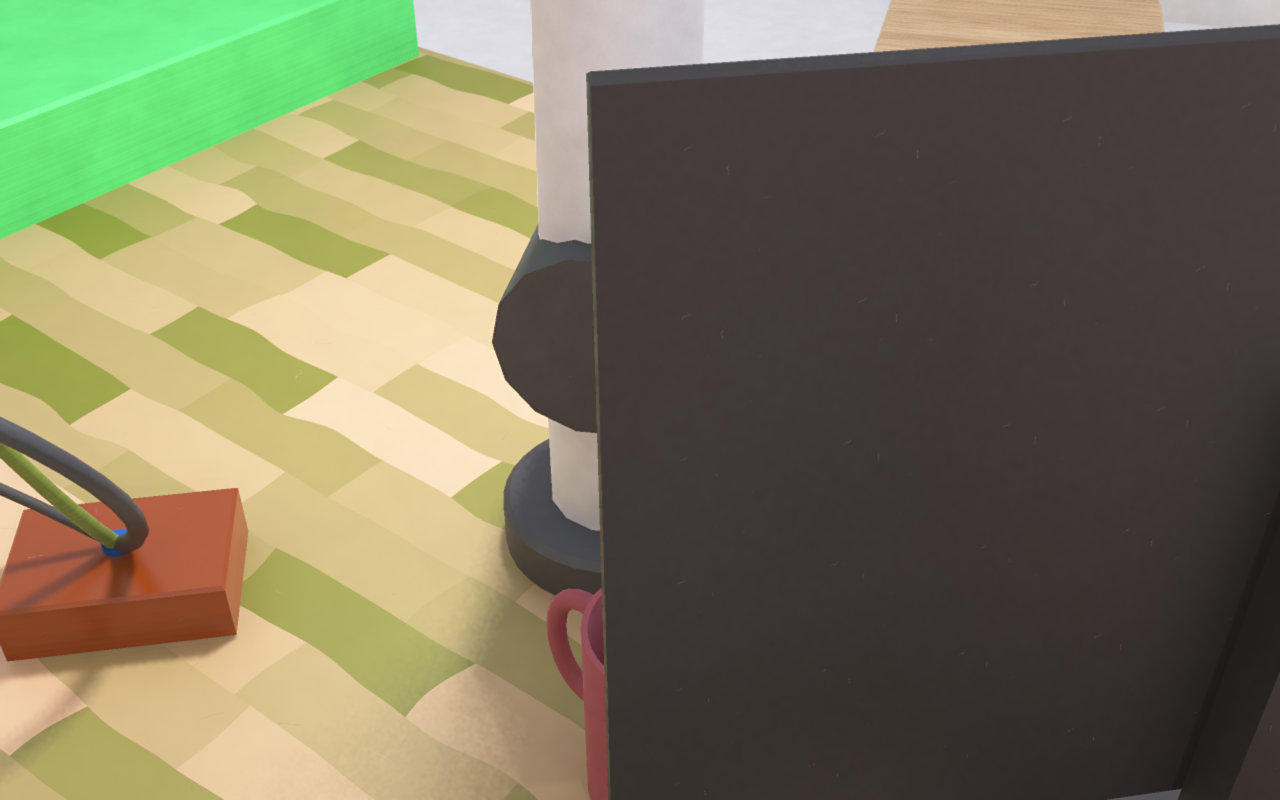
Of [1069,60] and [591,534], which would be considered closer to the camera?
[1069,60]

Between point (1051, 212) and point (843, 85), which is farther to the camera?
point (1051, 212)

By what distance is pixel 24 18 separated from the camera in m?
1.247

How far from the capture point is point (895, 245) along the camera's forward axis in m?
0.375

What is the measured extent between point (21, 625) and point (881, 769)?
1.514 ft

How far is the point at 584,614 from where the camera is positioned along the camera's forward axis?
0.600 m

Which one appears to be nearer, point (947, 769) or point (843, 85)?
point (843, 85)

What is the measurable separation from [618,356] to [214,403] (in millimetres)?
600

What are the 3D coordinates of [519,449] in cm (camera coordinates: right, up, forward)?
(-7.8, -3.2, 86.8)

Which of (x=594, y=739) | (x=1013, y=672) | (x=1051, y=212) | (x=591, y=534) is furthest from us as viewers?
(x=591, y=534)

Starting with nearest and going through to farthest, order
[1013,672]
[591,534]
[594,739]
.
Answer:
[1013,672]
[594,739]
[591,534]

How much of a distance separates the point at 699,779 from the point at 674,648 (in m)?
0.073

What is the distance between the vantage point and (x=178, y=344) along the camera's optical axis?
0.969 meters

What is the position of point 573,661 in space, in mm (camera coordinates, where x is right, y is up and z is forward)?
(-33, -130, 666)

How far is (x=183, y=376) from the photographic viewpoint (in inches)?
36.87

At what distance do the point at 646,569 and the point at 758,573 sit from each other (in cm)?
3.8

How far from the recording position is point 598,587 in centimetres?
73.8

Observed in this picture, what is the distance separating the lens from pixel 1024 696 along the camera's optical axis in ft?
1.650

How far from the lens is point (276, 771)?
662 millimetres

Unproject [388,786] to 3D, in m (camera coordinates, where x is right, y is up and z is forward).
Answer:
(-0.123, -0.189, 0.655)

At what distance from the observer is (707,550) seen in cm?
43.2

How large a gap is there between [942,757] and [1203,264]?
22.1cm

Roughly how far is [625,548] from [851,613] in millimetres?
89
